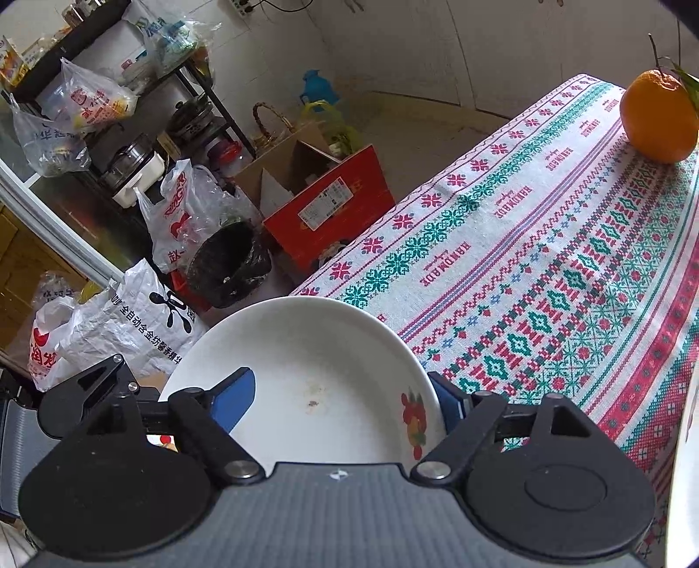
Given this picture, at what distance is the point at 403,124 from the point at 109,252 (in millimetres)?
1377

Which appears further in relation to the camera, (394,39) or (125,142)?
(125,142)

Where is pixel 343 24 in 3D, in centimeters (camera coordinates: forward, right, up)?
(111.7, 2.1, 128.8)

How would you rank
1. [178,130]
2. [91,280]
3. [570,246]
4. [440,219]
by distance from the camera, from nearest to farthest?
1. [570,246]
2. [440,219]
3. [91,280]
4. [178,130]

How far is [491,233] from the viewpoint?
0.193 metres

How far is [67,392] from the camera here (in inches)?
6.57

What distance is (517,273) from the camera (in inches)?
6.78

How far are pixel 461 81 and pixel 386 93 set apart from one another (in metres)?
0.484

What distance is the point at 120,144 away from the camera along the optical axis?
109.1 cm

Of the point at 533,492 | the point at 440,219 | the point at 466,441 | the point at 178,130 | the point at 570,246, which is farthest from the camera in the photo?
the point at 178,130

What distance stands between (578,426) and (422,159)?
1261 mm

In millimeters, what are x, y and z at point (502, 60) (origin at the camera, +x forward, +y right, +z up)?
(739, 530, 777)

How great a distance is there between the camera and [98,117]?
2.358ft

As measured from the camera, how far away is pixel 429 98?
3.880 ft

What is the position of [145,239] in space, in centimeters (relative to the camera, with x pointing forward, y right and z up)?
(112.8, -77.4, 24.5)

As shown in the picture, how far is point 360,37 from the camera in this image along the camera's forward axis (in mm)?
1128

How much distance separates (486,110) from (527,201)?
3.658ft

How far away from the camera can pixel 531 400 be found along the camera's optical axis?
13.5 centimetres

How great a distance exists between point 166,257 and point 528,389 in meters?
1.206

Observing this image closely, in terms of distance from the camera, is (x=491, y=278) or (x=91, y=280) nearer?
(x=491, y=278)

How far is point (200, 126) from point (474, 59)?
3.624 feet

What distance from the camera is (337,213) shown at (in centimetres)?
75.8

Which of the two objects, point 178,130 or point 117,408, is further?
point 178,130
